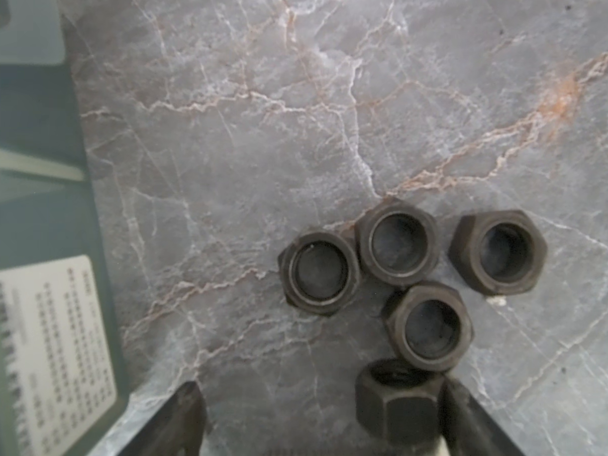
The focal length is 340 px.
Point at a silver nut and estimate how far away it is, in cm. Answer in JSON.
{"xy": [428, 325], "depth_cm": 9.6}
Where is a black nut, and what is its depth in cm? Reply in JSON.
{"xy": [499, 247], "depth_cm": 9.6}
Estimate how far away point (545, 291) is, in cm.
10.0
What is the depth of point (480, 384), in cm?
9.9
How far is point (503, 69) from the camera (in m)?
0.10
